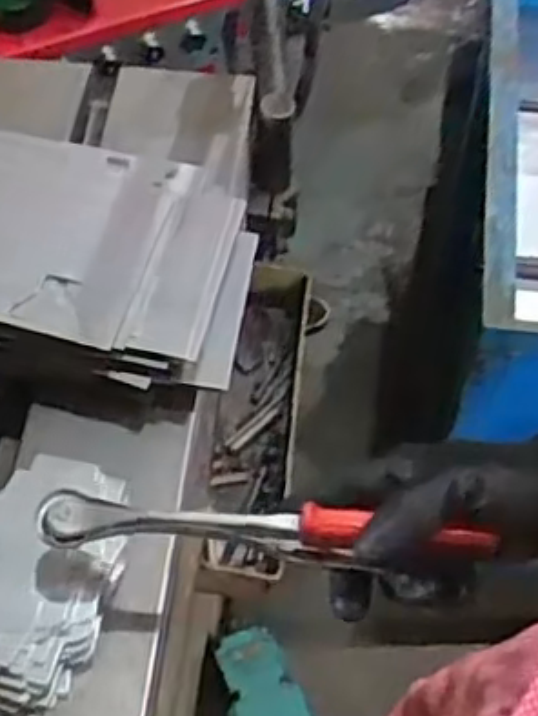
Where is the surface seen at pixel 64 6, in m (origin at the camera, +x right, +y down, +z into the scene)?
(-0.240, -0.412, 1.197)

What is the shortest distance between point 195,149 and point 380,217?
4.441 ft

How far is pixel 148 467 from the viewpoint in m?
0.661

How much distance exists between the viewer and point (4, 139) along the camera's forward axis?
2.219 ft

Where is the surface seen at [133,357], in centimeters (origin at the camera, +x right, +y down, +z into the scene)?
(-7.9, -0.1, 60.1)

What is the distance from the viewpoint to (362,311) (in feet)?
6.413

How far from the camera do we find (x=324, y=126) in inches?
82.29

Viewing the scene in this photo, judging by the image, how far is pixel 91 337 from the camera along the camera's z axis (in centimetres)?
59.8

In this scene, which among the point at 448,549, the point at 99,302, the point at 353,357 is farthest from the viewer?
the point at 353,357

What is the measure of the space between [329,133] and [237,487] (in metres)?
1.323

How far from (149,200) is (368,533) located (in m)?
0.284

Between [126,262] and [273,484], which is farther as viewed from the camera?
[273,484]

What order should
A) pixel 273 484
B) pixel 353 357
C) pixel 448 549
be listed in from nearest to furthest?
1. pixel 448 549
2. pixel 273 484
3. pixel 353 357

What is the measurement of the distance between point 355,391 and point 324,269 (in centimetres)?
23.9

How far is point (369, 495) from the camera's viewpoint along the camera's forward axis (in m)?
0.492

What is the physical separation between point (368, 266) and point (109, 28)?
84.5 centimetres

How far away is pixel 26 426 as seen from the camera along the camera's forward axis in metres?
0.637

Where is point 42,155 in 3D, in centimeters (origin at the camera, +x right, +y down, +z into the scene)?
(-15.0, -13.4, 67.5)

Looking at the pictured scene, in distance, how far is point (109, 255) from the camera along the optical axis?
63.1 centimetres

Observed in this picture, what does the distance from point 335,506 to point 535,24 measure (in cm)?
145.8

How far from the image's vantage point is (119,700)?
542 millimetres

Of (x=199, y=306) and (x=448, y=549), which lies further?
(x=199, y=306)
